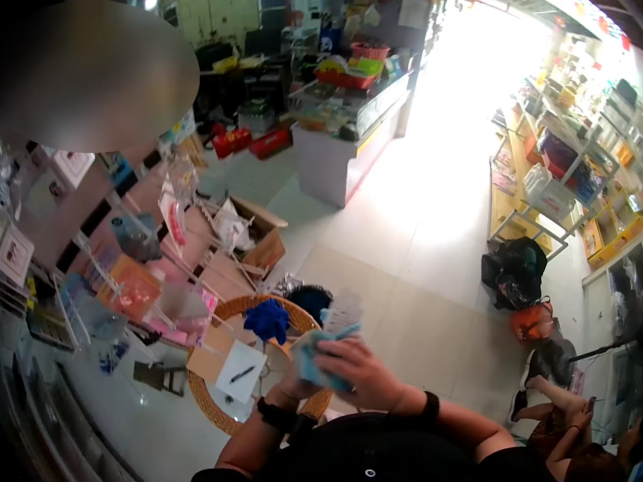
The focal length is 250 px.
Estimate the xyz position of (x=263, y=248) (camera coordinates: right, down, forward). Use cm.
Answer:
(-27.3, 3.4, 114.1)

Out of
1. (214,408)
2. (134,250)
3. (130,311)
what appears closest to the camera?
(130,311)

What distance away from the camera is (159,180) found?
17.80 inches

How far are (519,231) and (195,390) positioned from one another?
227.4 cm

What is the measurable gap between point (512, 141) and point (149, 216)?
2.552m

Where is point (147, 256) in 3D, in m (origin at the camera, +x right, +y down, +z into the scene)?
(-0.414, 0.027, 0.478)

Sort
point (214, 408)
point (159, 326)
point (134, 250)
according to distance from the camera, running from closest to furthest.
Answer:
point (134, 250)
point (159, 326)
point (214, 408)

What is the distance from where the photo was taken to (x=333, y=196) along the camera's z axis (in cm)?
168.9

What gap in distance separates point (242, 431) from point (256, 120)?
2525 millimetres

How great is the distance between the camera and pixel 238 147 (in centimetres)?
218.3

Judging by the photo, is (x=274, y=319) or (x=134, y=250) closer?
(x=134, y=250)

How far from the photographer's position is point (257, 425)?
325 millimetres

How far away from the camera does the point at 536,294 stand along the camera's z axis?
44.06 inches

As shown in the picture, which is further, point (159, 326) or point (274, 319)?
point (274, 319)

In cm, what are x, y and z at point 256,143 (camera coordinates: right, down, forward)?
(-63.1, -94.8, 220.4)

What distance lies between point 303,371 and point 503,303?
1.586 metres

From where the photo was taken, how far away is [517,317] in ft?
3.908

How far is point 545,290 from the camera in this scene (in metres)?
2.954

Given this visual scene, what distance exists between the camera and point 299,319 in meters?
0.842

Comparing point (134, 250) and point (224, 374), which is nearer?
point (134, 250)

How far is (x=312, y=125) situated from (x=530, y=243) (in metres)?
1.739

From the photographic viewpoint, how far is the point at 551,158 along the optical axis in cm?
96.7

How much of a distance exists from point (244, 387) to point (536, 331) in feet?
5.382
